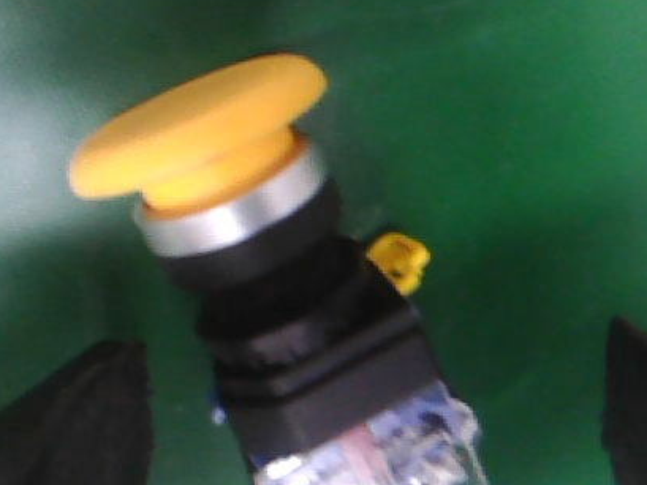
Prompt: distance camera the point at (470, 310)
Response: About 5.9 inches

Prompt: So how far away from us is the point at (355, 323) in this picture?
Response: About 4.5 inches

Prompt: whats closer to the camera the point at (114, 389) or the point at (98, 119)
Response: The point at (114, 389)

